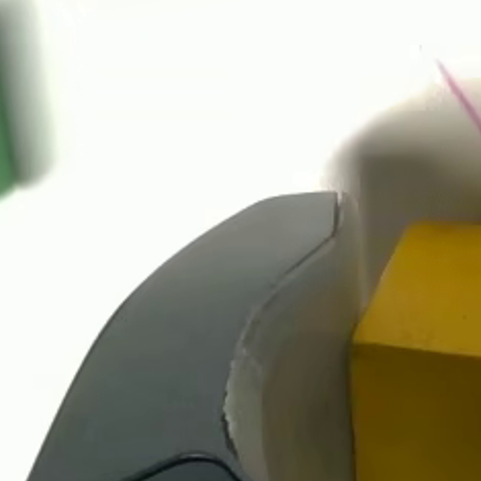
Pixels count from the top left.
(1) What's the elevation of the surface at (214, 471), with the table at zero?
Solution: 9.1 cm
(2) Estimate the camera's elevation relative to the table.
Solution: 13.9 cm
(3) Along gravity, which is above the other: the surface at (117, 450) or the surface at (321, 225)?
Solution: the surface at (117, 450)
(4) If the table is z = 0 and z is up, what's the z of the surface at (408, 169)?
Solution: 0.0 cm
